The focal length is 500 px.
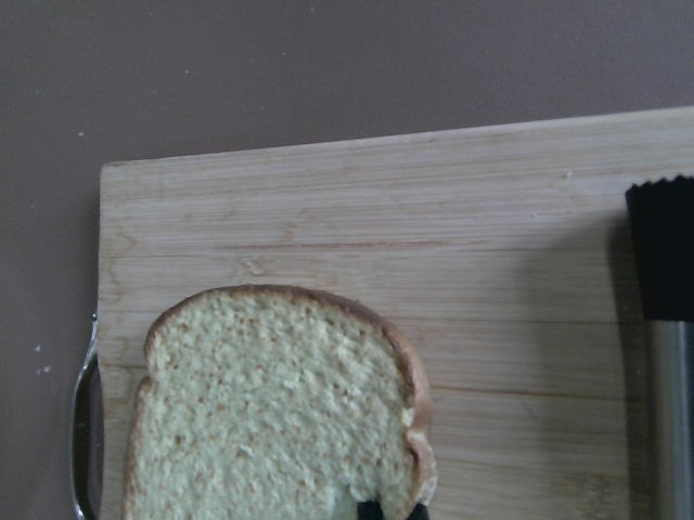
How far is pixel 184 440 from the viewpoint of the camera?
16.5cm

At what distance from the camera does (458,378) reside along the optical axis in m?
0.164

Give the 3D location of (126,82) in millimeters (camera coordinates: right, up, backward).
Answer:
(-106, 84, -240)

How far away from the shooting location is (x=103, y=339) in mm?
211

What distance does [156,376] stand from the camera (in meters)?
0.171

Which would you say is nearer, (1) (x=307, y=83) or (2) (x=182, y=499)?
(2) (x=182, y=499)

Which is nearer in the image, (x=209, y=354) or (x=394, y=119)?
(x=209, y=354)

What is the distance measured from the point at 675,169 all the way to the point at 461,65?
0.270ft

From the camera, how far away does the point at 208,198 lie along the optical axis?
200 millimetres

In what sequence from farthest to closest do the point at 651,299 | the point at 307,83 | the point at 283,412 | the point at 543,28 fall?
1. the point at 307,83
2. the point at 543,28
3. the point at 283,412
4. the point at 651,299

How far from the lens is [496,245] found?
0.538 feet

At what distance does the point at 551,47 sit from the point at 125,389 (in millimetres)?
212

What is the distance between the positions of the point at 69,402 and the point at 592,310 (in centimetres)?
22.8

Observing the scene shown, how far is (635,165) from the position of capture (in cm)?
15.3

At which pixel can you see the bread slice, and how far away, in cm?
[271,411], 15.6 cm

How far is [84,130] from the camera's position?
246 millimetres

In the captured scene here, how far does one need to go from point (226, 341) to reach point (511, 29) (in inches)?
5.97

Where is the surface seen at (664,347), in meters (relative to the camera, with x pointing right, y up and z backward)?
(0.082, -0.023, -0.129)
